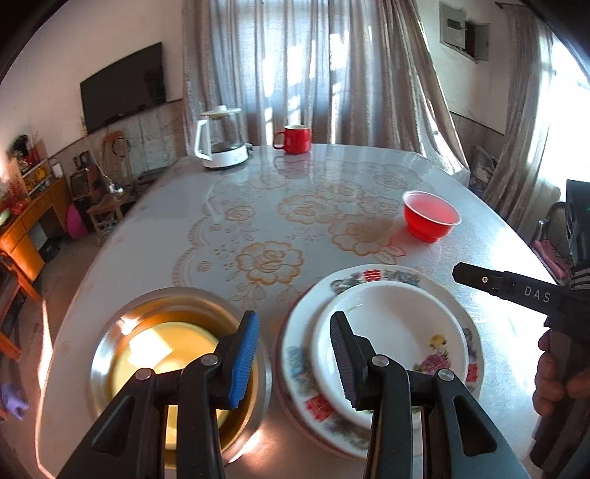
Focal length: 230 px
the spot at pixel <442, 351> distance from the spot at pixel <327, 104> (millimeters): 1825
distance camera to the spot at pixel <327, 104> (millimeters): 1467
the spot at pixel <380, 216> range from camera (millimeters): 396
